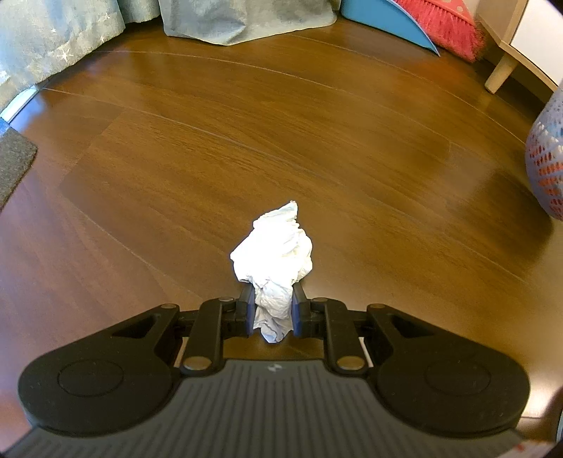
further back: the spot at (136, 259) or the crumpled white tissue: the spot at (136, 259)
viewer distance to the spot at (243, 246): 14.7 centimeters
